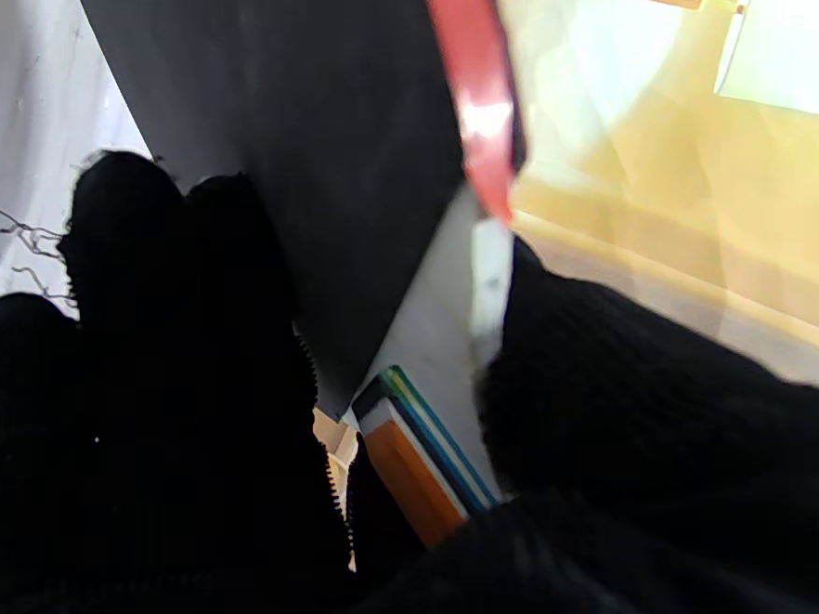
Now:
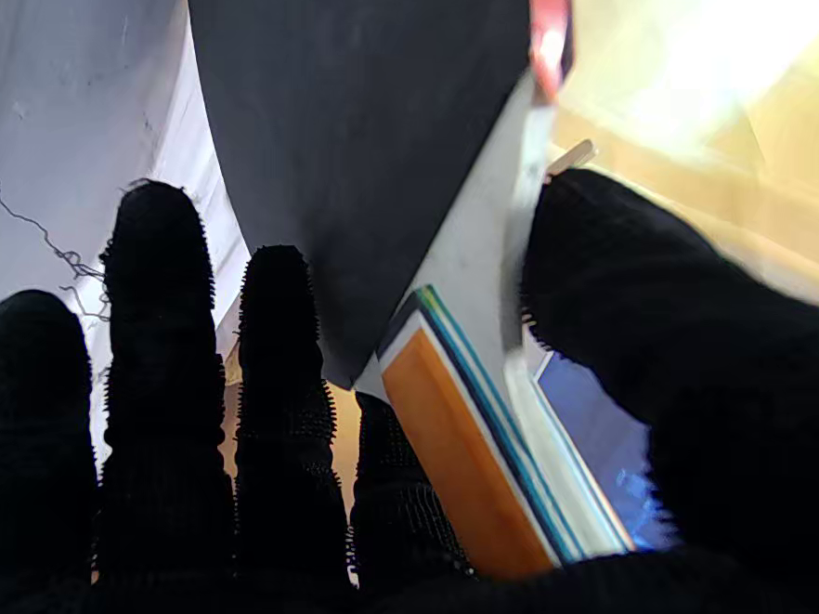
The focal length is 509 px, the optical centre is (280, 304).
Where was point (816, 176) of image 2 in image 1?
[673, 192]
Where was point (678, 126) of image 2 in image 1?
[551, 153]
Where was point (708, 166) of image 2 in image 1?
[579, 189]
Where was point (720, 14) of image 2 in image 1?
[580, 44]
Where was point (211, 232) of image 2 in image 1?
hidden
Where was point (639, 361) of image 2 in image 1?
on the gripper
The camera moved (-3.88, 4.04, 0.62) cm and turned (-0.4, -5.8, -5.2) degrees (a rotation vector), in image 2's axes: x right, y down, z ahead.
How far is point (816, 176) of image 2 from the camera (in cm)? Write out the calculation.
In image 1: (673, 192)
Lens distortion: too large to triangulate
Depth by eye ≈ 45.7 cm
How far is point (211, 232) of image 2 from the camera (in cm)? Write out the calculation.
In image 1: hidden, so can't triangulate
Depth by eye ≈ 30.8 cm
